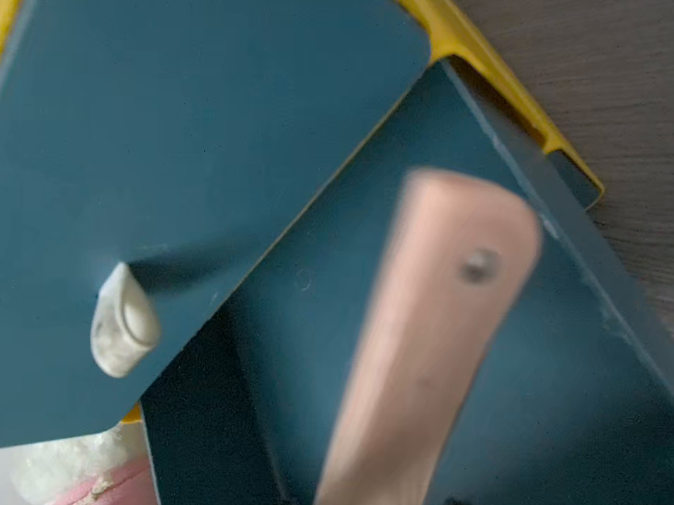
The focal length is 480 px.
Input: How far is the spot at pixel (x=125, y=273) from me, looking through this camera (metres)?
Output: The range from the camera to the spot at pixel (x=125, y=273) is 0.121 metres.
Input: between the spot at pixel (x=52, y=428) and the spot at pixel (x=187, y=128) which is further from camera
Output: Between the spot at pixel (x=52, y=428) and the spot at pixel (x=187, y=128), the greater distance from the camera belongs to the spot at pixel (x=52, y=428).
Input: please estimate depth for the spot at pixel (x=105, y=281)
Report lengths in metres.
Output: The distance between the camera and the spot at pixel (x=105, y=281) comes out to 0.124 metres.
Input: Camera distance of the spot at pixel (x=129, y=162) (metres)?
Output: The distance between the camera and the spot at pixel (x=129, y=162) comes out to 0.098 metres.
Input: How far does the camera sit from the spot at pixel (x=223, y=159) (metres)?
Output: The spot at pixel (x=223, y=159) appears at a camera distance of 0.107 metres.
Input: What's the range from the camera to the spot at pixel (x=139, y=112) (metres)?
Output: The spot at pixel (x=139, y=112) lies at roughly 0.090 metres from the camera.
